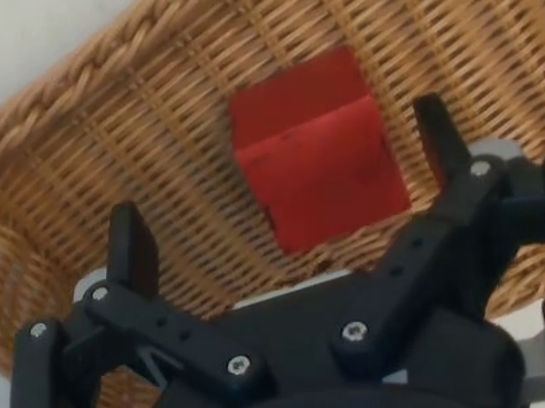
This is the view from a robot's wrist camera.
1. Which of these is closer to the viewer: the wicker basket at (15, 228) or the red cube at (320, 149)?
the red cube
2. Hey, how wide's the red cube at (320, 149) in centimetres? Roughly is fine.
5 centimetres
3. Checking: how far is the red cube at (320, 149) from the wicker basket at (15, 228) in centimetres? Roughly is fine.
15 centimetres
